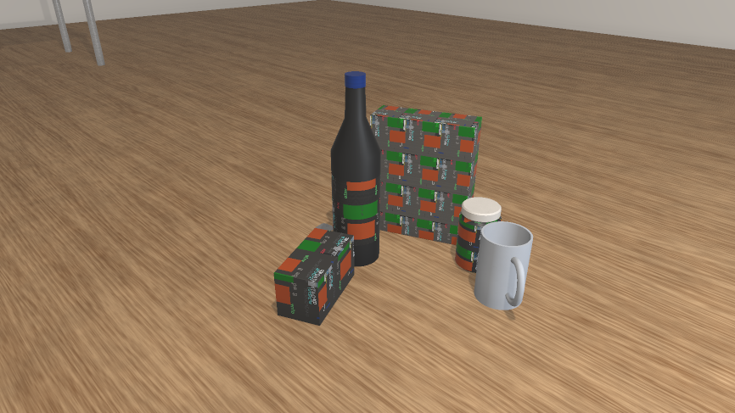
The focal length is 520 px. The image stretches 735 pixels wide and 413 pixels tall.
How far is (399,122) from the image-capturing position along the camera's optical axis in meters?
0.831

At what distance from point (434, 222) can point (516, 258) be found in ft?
0.718

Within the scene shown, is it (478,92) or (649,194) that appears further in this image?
(478,92)

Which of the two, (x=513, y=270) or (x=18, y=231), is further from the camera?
(x=18, y=231)

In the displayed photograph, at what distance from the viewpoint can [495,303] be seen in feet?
2.410

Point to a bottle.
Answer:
(356, 175)

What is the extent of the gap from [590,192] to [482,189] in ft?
0.738

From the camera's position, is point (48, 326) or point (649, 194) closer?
point (48, 326)

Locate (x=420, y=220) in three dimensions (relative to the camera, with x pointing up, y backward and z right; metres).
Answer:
(-0.024, -0.895, 0.092)

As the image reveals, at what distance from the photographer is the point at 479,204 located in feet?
2.603

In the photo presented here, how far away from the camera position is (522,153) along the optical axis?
1275 mm

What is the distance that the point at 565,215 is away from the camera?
0.988 meters

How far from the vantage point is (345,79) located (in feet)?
2.373

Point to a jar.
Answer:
(471, 229)

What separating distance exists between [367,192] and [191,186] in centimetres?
49.4

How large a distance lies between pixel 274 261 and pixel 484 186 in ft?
1.628

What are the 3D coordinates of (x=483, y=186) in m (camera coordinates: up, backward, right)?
(0.044, -1.105, 0.248)

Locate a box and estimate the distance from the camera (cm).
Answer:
(314, 276), 68.5 cm

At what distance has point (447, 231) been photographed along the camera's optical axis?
2.903 feet

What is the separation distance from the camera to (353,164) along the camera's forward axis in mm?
751
